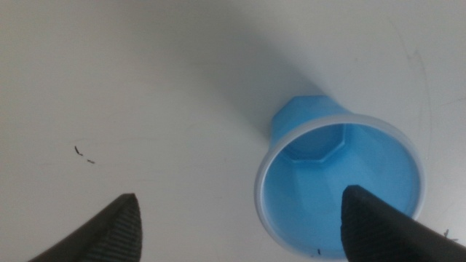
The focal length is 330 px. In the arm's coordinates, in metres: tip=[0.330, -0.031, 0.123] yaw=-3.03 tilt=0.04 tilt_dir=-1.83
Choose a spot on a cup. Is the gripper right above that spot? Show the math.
Cup: pixel (313, 181)
Spot straight below the gripper: (236, 130)
Offset right in the image ≈ 0.044 m
Offset up in the image ≈ -0.025 m
Image right, in the arm's axes = (cos(yaw), sin(yaw)) = (cos(-3.03), sin(-3.03)) = (-0.994, -0.111)
Image up, in the arm's axes = (-sin(yaw), cos(yaw)) = (0.111, -0.994)
Move = offset right · image right + offset up · image up = 0.044 · (-0.994, -0.111) + (-0.025) · (0.111, -0.994) = (-0.047, 0.020) m
Goal = tip + move = (0.330, -0.031) + (-0.047, 0.020) = (0.283, -0.011) m
Distance to move = √((-0.047)² + 0.020²) = 0.051 m
Lined up (within 0.02 m)? 0.051 ≥ 0.02, so no
